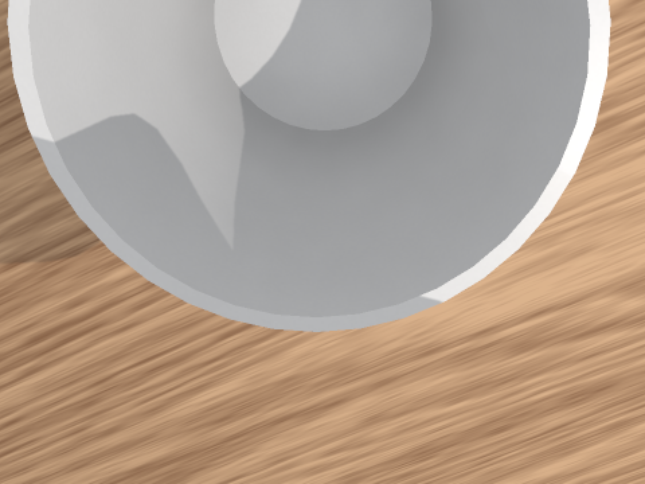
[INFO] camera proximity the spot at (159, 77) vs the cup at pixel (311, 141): The spot at (159, 77)
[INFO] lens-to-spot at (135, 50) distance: 13.3 cm
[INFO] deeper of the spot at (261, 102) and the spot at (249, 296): The spot at (261, 102)
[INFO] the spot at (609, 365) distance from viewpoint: 21.9 cm
